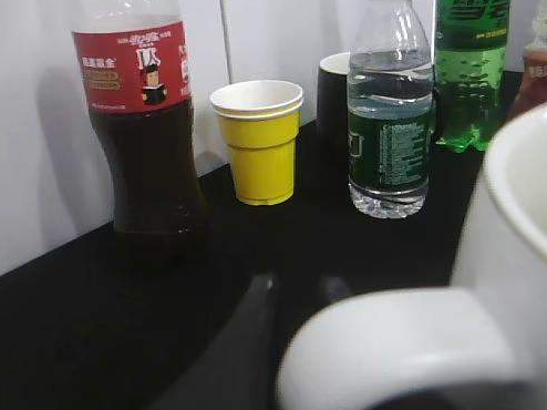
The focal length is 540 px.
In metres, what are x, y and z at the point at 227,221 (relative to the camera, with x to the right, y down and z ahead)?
(-0.034, 0.012, 0.411)

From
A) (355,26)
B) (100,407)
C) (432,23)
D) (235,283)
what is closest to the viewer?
(100,407)

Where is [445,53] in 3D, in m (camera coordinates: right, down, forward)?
(0.149, -0.130, 0.461)

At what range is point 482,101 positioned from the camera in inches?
18.64

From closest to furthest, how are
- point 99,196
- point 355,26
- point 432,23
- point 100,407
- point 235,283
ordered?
point 100,407, point 235,283, point 99,196, point 355,26, point 432,23

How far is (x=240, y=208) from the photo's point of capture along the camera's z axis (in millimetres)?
427

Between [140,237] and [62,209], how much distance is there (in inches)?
3.11

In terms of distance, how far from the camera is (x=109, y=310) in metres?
0.328

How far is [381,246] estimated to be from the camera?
0.365 meters

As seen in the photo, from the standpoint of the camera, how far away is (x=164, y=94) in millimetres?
308

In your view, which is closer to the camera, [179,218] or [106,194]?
[179,218]

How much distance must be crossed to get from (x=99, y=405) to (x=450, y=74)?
37.3 cm

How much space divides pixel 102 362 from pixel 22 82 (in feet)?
0.597

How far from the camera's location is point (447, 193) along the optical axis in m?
0.424

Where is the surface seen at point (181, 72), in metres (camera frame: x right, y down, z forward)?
(-0.054, -0.077, 0.314)

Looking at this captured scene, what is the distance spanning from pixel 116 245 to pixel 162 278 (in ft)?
0.196

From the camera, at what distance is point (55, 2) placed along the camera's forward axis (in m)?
0.348

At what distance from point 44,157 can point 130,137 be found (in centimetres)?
8.9

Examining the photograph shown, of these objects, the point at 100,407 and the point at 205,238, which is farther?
the point at 205,238

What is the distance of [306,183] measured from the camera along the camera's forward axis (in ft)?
1.499

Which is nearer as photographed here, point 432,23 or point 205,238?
point 205,238

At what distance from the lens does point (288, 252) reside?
36.7 cm

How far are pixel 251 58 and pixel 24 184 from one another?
230 mm
